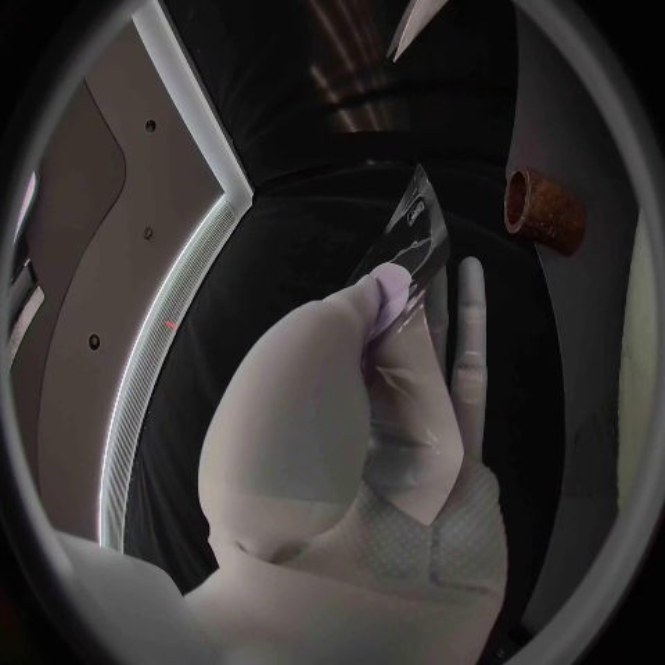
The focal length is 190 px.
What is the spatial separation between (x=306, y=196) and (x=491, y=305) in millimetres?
1017

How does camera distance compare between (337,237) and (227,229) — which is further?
(227,229)

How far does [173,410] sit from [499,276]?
4.741 feet

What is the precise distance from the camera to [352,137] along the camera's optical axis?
0.761 m

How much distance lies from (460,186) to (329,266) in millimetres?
693

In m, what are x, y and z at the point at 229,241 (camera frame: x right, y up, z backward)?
(-0.714, 0.489, -1.114)

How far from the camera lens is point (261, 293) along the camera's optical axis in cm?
80.4

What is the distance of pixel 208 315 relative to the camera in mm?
876

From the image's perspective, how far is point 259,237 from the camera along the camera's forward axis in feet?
3.242

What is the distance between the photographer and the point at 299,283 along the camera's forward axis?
75.3 cm

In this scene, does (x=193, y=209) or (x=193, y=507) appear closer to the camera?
(x=193, y=507)

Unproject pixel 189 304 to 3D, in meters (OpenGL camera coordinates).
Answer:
(-0.938, 0.141, -1.003)

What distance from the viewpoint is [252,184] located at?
42.80 inches

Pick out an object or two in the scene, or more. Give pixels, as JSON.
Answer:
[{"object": "packet", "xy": [416, 248]}]

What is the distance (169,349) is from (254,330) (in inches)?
28.02

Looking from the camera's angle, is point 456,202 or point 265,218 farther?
point 265,218

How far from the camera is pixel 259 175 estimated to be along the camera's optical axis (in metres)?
1.031

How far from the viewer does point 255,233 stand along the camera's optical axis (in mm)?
1025
